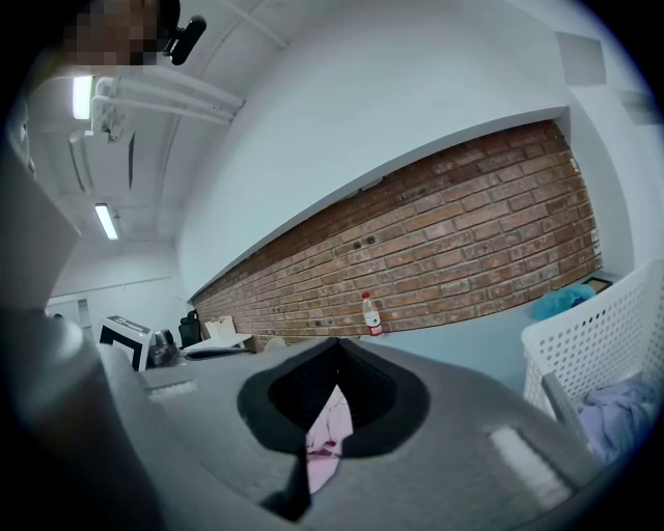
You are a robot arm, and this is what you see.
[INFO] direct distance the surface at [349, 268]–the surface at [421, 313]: 39 centimetres.
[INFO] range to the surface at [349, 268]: 76 centimetres.
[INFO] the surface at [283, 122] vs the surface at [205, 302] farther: The surface at [205, 302].
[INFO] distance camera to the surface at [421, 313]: 61 centimetres.
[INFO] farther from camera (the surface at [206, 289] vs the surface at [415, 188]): The surface at [206, 289].
